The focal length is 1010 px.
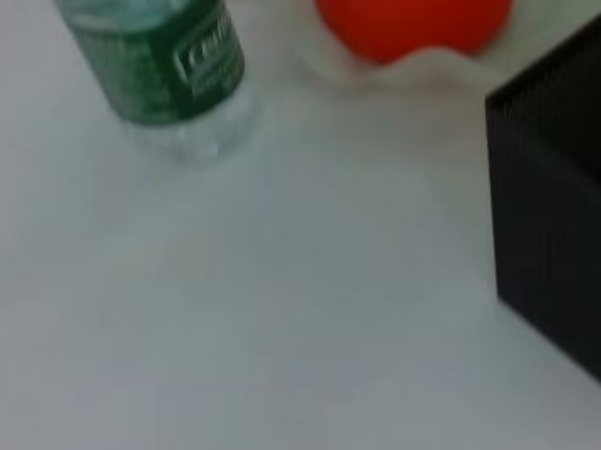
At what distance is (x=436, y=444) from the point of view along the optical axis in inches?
13.31

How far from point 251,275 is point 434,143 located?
94 millimetres

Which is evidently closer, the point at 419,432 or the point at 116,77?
the point at 419,432

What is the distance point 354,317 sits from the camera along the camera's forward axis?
37.3cm

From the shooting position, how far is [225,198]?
0.419m

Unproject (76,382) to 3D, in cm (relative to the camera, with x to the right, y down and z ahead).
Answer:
(-8.2, 5.8, 38.0)

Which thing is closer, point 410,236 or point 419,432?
point 419,432

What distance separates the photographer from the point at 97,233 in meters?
0.420

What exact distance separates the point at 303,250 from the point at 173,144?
2.89 inches

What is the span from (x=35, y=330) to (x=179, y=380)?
64 mm

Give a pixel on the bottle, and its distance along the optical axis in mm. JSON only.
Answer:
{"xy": [139, 20], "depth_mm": 370}

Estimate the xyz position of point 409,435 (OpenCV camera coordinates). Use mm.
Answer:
(37, 72, 342)

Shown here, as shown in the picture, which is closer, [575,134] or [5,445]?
[575,134]

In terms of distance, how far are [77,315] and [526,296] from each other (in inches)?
6.78

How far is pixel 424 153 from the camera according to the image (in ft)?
1.356

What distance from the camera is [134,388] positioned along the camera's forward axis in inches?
14.72

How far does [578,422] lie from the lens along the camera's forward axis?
1.092 feet

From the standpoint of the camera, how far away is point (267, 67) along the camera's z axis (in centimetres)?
45.9
